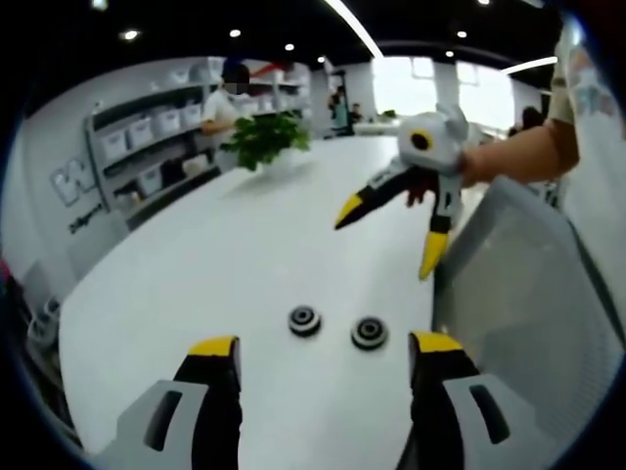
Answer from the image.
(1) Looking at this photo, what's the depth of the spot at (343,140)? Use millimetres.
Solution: Roughly 1566 millimetres from the viewpoint.
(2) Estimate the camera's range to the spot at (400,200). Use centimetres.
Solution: Roughly 53.6 centimetres from the viewpoint.
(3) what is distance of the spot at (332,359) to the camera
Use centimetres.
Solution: Looks like 22.2 centimetres.
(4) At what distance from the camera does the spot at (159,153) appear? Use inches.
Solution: That's 71.7 inches.
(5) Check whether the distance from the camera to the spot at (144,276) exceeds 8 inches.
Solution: yep
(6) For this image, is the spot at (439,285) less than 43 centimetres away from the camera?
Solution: yep
